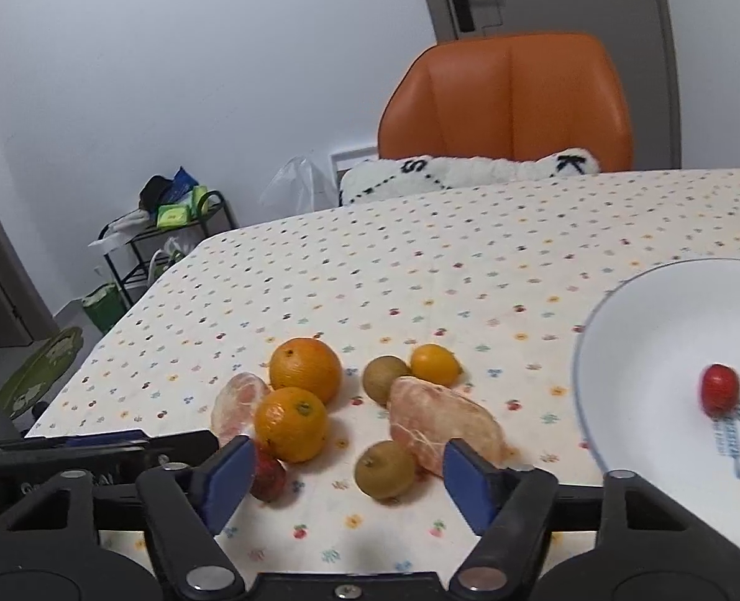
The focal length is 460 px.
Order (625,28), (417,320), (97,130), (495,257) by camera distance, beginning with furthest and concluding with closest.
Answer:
(97,130), (625,28), (495,257), (417,320)

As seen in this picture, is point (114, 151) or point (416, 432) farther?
point (114, 151)

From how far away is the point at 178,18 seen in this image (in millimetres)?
1507

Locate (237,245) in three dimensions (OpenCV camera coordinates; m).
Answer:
(-0.158, -0.067, 0.536)

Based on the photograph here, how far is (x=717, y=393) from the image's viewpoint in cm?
16.9

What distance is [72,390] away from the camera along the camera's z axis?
352 millimetres

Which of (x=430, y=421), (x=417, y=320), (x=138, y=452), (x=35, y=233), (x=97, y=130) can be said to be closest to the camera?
(x=138, y=452)

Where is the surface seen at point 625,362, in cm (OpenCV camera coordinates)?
(12.9, 2.9, 20.7)

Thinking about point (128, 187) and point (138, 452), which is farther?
point (128, 187)

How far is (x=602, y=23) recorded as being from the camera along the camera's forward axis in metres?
1.280

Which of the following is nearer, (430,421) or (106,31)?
(430,421)

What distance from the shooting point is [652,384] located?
0.668 feet

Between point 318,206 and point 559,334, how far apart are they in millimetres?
1450

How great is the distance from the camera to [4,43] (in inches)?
61.47

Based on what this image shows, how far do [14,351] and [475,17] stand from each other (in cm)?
312.5

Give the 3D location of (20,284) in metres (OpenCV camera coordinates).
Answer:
(-2.038, -0.138, 2.162)

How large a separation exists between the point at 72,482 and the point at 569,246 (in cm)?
35.9

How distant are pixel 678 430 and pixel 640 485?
139 millimetres

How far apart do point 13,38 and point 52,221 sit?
108.9 centimetres

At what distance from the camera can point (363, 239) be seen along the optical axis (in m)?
0.455

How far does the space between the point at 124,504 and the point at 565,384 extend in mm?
221

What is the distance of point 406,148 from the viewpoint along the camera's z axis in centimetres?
83.4

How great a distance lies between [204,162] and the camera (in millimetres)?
1855
